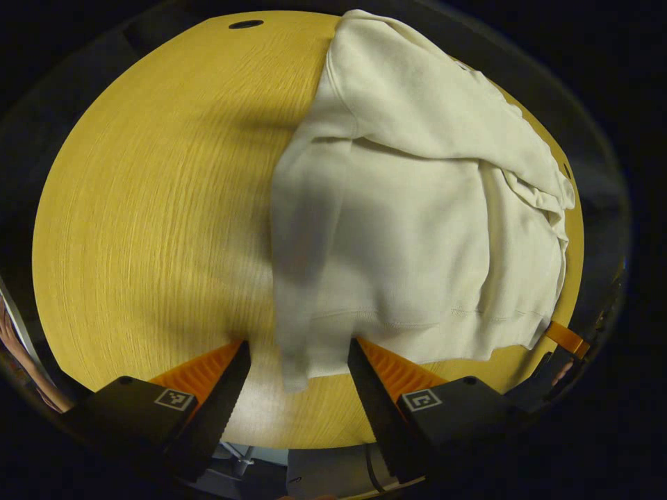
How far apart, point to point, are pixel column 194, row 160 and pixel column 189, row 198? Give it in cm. About 4.0 cm apart.
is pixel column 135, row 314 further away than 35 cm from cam No.
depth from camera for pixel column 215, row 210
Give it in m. The camera is 0.156 m from pixel column 215, row 210.
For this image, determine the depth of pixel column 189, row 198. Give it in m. The depth is 0.150 m.
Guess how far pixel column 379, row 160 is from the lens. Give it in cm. Looks like 17.6 cm.
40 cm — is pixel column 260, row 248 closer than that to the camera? Yes.
